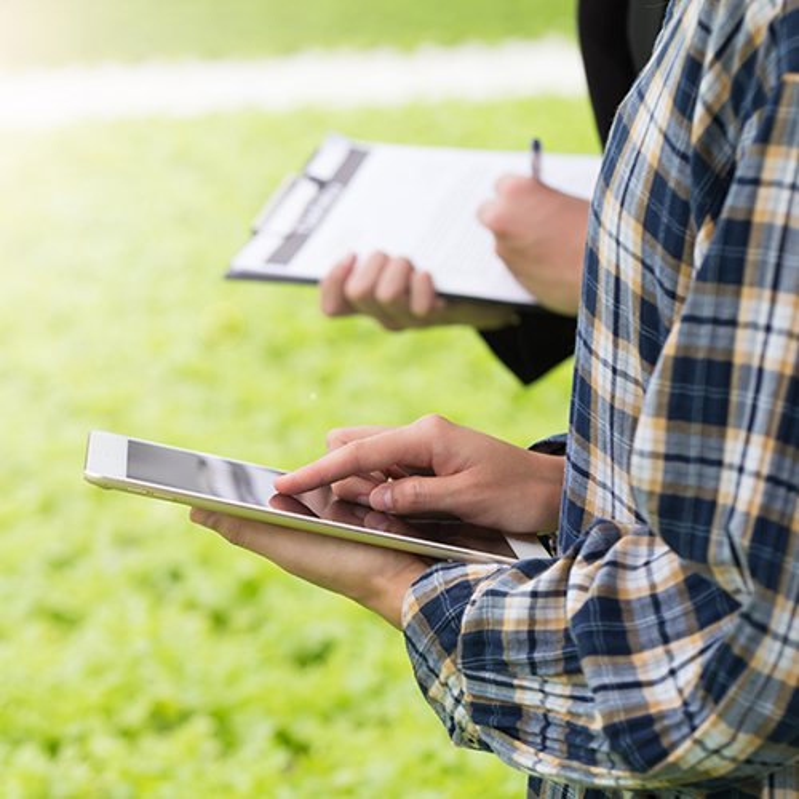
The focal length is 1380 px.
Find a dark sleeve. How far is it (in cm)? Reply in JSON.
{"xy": [532, 342], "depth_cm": 98.2}
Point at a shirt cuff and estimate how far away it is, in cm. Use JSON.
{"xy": [443, 641], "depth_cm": 59.2}
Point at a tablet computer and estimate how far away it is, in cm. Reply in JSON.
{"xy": [285, 508], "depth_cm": 65.7}
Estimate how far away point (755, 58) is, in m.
0.48
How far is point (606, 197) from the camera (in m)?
0.55
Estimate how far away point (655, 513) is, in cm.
50.4
